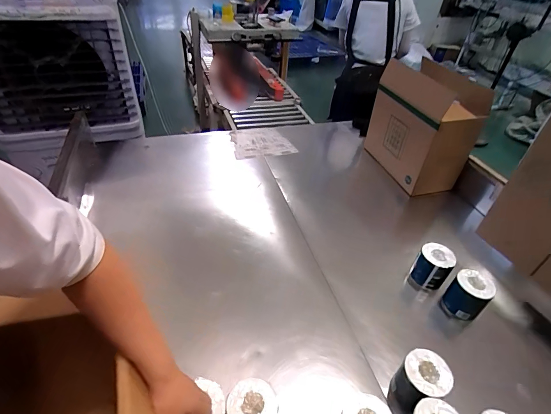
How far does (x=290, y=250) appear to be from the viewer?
3.372 ft

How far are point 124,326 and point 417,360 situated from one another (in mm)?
574

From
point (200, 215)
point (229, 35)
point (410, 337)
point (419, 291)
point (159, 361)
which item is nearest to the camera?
point (159, 361)

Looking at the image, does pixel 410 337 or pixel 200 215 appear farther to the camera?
pixel 200 215

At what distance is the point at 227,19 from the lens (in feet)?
6.258

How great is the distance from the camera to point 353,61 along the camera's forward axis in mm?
1805

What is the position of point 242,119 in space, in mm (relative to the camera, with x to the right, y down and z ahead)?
(-214, -559, 2022)

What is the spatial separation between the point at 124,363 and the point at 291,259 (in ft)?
2.098

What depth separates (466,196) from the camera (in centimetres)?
127.2

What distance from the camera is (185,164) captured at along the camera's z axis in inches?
53.37

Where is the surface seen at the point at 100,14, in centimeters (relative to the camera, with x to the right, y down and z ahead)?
(-69.5, -76.4, 125.5)

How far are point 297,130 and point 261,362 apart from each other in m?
1.236

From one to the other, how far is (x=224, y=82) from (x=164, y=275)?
1.681 meters

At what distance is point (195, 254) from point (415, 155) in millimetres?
909

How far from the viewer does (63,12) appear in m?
1.217

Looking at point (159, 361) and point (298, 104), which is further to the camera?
point (298, 104)

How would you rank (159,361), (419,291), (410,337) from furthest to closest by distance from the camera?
(419,291)
(410,337)
(159,361)

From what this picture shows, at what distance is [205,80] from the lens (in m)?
2.431

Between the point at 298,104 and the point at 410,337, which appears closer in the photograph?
the point at 410,337

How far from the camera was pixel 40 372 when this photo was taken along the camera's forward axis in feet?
1.971

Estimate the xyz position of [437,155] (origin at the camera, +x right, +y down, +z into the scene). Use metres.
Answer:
(0.596, -0.190, 1.163)

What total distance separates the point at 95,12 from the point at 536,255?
1.715 meters

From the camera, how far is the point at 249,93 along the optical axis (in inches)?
80.78
